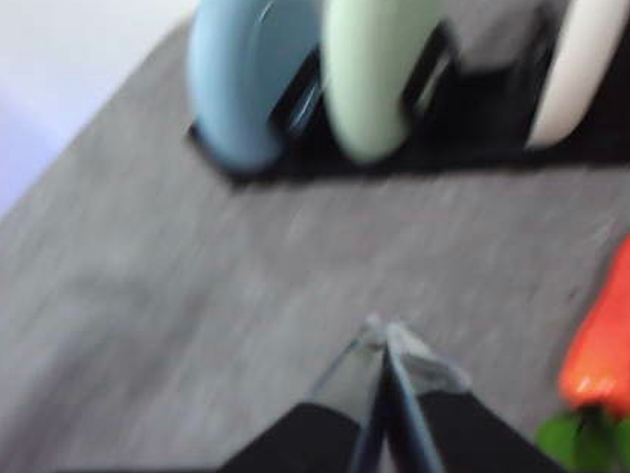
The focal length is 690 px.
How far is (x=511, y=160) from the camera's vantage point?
50.0cm

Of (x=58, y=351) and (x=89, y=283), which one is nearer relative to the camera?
(x=58, y=351)

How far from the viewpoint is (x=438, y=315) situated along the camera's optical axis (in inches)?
17.86

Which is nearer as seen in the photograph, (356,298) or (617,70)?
(617,70)

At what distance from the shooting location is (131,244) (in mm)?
726

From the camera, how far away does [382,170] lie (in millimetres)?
578

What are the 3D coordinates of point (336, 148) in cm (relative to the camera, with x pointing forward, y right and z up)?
(61.2, 1.9, 7.8)

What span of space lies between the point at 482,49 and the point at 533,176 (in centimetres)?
19.1

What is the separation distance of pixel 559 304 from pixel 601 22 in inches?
6.58

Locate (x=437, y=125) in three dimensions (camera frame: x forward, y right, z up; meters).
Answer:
(0.557, 0.100, 0.091)

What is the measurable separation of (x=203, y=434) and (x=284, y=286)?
0.414 feet

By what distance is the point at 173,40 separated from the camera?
1091 millimetres

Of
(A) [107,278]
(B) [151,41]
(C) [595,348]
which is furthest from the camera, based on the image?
(B) [151,41]

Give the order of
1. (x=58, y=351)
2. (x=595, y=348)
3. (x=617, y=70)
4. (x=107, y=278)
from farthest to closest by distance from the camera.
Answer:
(x=107, y=278) → (x=58, y=351) → (x=617, y=70) → (x=595, y=348)

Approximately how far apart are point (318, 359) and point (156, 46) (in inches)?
30.40

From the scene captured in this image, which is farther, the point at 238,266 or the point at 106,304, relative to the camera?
the point at 106,304

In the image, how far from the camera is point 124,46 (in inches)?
46.06

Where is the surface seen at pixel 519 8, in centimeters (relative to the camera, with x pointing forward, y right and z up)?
(64.2, 19.7, 22.1)

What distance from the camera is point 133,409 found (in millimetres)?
554

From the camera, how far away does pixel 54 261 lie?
789mm

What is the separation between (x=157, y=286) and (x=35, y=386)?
13.3 centimetres

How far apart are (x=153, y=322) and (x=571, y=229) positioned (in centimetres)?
36.2

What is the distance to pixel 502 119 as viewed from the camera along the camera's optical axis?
0.530 meters
